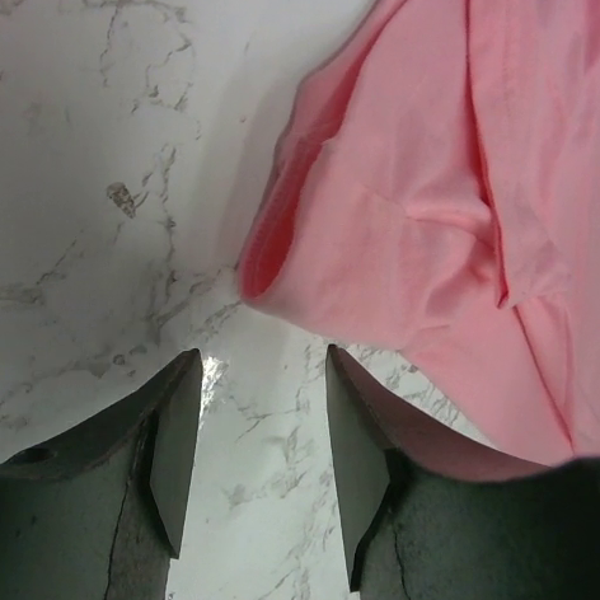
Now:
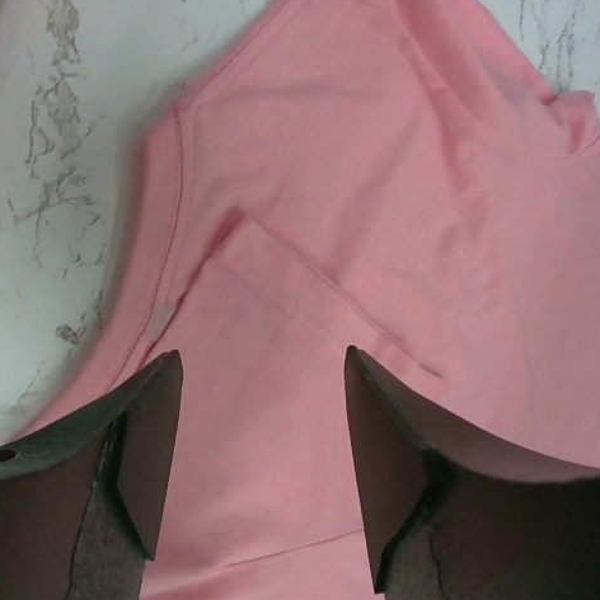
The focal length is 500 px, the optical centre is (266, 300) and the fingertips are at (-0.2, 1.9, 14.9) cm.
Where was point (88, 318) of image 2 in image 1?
[151, 183]
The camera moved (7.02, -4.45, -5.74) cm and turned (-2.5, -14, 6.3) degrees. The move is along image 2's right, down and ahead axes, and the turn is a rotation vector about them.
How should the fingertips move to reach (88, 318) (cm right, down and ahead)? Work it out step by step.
In image 1: (151, 183)
Lens distortion: small
Without the rotation = (151, 183) rotated by (2.5, 14, -6.3) degrees = (261, 170)
Shift in x = 261 - 88 = 173 px
Pixels from centre = 261 - 266 = -5 px
Depth = (focal length · move right - pixels from centre · move ahead) / shift = (500 · 7.02 - (-5) · (-5.74)) / 173 = (3510 - 28.7) / 173 = 3481.3 / 173 = 20.1 cm
Right of the camera = (x - centre x) · depth / focal length = (88 - 266) · 20.1 / 500 = -7.2 cm
Down from the camera = (y - centre y) · depth / focal length = (318 - 300) · 20.1 / 500 = 0.7 cm
From the fingertips = (right, down, depth) - fingertips = (-7.2, 0.7, 20.1) - (-0.2, 1.9, 14.9) = (-7.0, -1.2, 5.2) cm
Between the fingers? no
